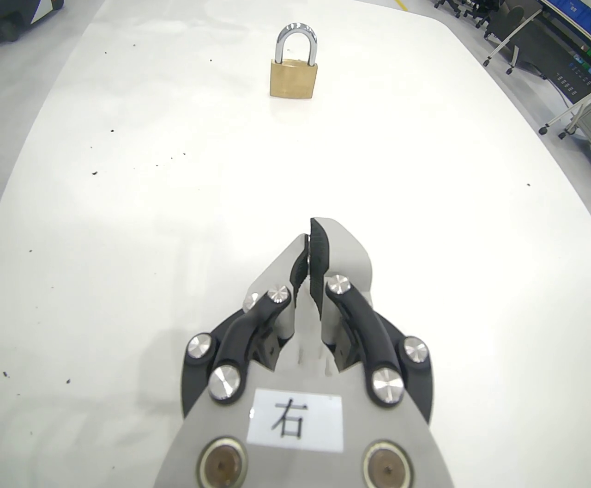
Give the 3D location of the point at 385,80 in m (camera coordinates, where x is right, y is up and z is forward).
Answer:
(0.111, 0.190, 0.276)

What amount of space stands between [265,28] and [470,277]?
0.38 metres

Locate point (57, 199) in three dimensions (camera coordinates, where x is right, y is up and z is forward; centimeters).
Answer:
(-17.5, 2.2, 14.7)

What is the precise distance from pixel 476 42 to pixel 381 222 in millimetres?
4001

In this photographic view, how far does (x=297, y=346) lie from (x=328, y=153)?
0.16 m

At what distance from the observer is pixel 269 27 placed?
29.2cm

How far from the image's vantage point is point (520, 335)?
0.508 feet

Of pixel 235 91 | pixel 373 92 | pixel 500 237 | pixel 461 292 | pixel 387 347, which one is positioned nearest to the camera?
pixel 387 347

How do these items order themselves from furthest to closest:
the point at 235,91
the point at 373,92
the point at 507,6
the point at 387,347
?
the point at 507,6, the point at 373,92, the point at 235,91, the point at 387,347

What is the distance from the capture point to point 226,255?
0.485 feet

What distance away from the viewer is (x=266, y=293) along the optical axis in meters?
0.08

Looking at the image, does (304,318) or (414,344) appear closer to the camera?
(414,344)

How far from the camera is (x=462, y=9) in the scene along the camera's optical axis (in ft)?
10.13

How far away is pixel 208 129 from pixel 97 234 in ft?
0.40

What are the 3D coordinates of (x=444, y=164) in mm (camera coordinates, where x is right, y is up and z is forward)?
(150, 67, 224)

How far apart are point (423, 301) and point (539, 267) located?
135mm

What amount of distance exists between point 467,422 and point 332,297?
0.14 metres

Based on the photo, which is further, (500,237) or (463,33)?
(463,33)

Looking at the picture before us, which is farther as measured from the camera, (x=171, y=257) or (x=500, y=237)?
(x=500, y=237)

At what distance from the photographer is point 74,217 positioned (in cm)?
14.4

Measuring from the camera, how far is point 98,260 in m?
0.14

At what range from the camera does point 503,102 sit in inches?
12.33

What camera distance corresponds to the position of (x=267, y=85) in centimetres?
23.4
